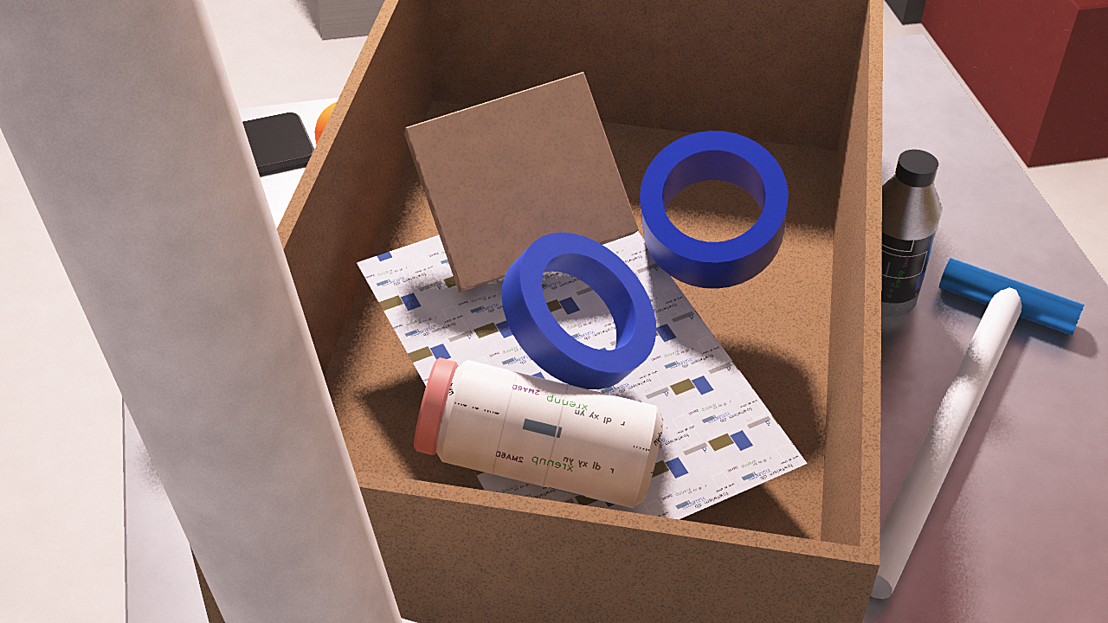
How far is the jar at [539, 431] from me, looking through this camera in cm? 90.9 cm.
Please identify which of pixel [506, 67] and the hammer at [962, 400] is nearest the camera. The hammer at [962, 400].
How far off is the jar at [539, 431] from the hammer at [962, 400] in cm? 34.5 cm.
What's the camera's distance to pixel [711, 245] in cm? 104.4 cm.
